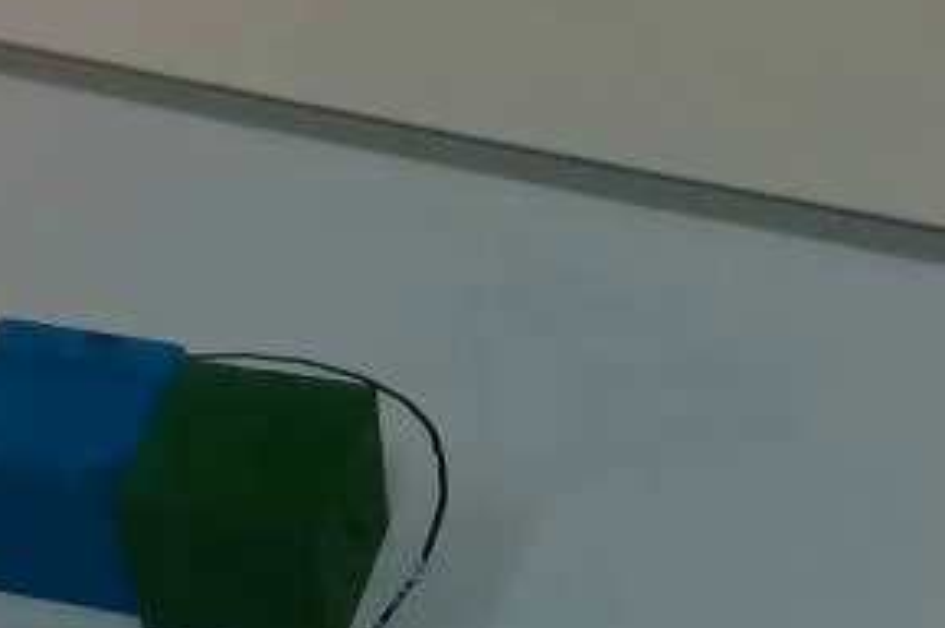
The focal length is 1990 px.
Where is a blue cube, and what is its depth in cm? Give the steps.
Pixel: (27, 449)
Endpoints: (16, 593), (68, 327)
Size in the image = √((68 − 16)² + (593 − 327)²) = 271 px
True size ≈ 6.6 cm
Distance = focal length × true size ÷ size in the image = 1990 × 6.6 ÷ 271 = 48.5 cm
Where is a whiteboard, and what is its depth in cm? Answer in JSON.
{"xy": [877, 554], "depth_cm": 49.5}
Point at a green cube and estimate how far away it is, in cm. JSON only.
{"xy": [253, 498], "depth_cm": 44.4}
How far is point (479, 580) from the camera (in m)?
0.492
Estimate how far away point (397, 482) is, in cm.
51.6
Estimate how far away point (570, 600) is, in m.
0.486
